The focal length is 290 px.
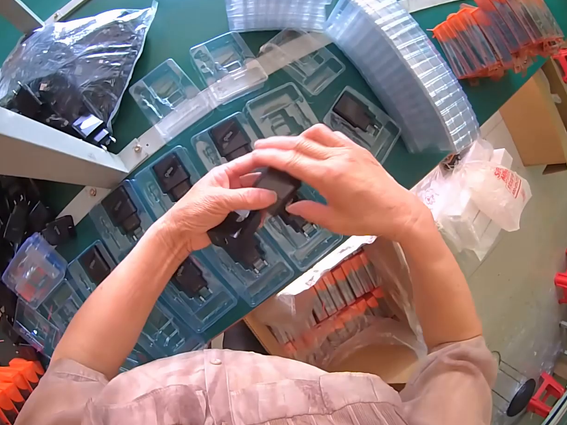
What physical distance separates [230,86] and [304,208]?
273 millimetres

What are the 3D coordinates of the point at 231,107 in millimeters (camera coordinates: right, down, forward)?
(-80, -168, 427)

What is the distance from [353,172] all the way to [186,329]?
358mm

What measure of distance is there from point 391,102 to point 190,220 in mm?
387

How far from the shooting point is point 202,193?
274 mm

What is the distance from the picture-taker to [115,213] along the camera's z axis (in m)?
0.381

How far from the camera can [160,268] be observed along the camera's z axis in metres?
0.276

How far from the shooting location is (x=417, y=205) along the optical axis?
0.784 feet

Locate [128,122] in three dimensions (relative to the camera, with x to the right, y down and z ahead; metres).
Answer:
(-0.249, -0.153, 0.400)

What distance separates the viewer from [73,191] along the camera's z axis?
43.3 cm

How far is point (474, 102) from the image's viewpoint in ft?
2.011

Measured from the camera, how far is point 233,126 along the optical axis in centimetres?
40.2

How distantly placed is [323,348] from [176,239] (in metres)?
0.765

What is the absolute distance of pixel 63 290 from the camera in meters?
0.377

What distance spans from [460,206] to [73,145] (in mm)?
1458

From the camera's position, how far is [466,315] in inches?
9.67

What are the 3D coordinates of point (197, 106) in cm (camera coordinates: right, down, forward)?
(-13.5, -17.3, 42.3)

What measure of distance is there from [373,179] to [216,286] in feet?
0.966
